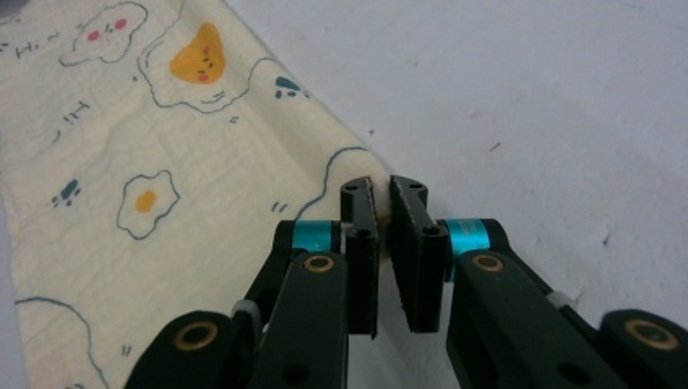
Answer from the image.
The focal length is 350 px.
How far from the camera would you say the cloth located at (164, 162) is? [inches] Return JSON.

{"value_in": 6.2}

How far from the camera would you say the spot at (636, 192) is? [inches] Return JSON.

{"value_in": 4.0}

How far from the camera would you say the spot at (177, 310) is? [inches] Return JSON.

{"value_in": 4.9}

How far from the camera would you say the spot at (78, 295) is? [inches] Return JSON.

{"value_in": 5.5}

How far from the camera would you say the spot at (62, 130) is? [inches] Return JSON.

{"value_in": 7.5}

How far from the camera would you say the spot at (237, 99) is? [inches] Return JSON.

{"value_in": 6.4}

